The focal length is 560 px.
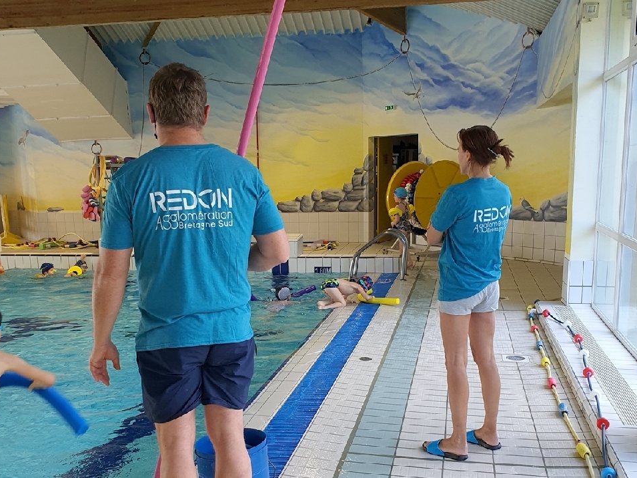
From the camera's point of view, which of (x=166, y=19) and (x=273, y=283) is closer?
(x=166, y=19)

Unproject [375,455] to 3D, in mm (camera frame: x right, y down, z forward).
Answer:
(281, 1060, 2751)

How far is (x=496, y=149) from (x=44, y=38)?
25.7ft

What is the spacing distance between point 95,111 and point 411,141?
241 inches

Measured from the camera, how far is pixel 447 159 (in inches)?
376

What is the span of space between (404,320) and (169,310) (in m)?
4.09

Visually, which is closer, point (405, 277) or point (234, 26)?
point (405, 277)

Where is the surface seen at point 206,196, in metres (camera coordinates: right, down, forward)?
(-0.31, -0.12, 1.57)

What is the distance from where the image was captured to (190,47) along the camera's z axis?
10967mm

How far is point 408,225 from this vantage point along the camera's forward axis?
8014 millimetres

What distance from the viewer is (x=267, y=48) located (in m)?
1.91

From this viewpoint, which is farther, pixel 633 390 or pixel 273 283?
pixel 273 283

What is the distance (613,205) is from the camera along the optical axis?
5058 mm

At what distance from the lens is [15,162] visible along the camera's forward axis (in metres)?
11.9

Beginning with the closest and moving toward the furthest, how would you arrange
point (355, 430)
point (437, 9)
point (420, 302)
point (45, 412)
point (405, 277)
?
point (355, 430) < point (45, 412) < point (420, 302) < point (405, 277) < point (437, 9)

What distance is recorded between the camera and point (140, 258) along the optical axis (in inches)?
63.8

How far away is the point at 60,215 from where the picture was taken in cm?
1167

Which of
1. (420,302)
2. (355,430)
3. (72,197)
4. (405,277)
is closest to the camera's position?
(355,430)

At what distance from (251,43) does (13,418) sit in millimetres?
8563

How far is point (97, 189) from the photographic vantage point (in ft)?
29.2

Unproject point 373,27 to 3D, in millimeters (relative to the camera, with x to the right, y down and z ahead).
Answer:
(999, -3815, 10151)

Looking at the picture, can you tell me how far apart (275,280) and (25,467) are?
529 cm

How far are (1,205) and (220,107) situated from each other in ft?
16.9
